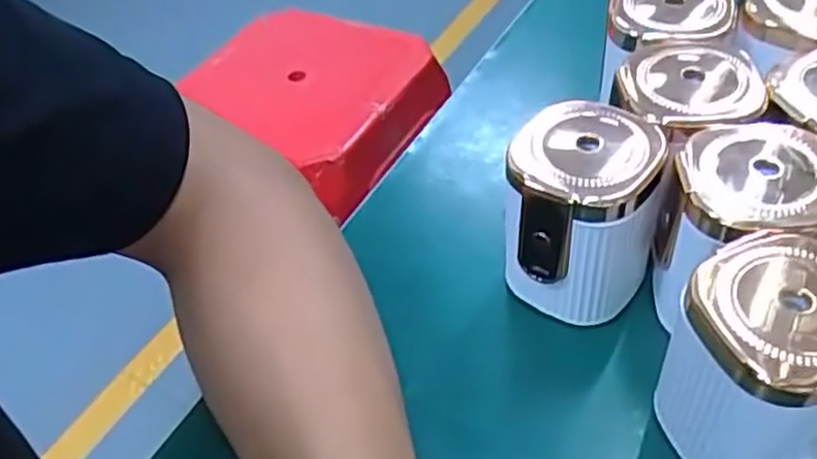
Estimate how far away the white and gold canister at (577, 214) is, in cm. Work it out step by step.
Opposite edges: (585, 100), (585, 326)
Physical span ≈ 9.1 cm
Apparent span = 326 - 100 = 226 px
Focal length ≈ 740 px
Depth = focal length × physical span / apparent span = 740 × 9.1 / 226 = 29.8 cm
